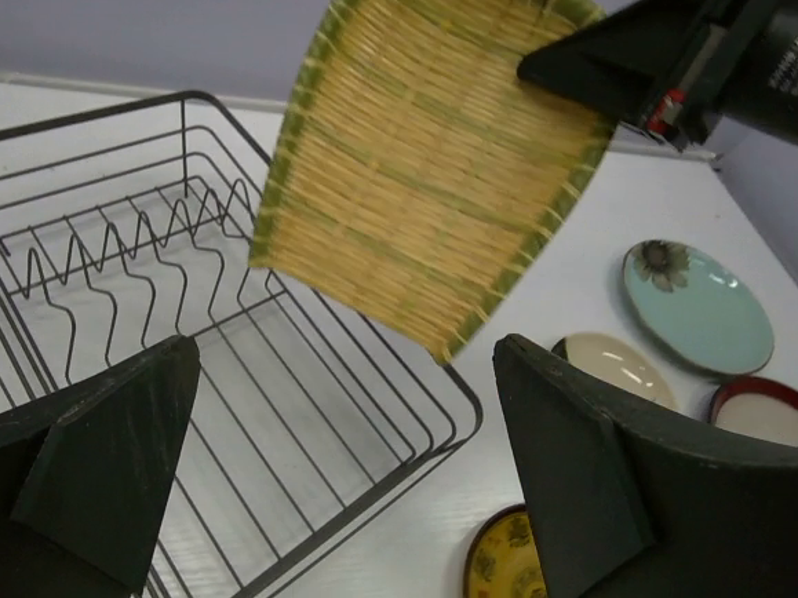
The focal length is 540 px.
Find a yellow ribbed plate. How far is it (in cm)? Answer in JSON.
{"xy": [426, 174], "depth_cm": 29.6}
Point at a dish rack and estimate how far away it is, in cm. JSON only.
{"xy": [93, 236], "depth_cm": 51.5}
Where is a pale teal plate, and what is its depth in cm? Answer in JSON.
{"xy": [699, 309], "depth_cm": 66.5}
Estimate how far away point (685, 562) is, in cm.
6.5
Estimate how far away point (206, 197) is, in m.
0.559
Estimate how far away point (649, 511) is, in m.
0.071
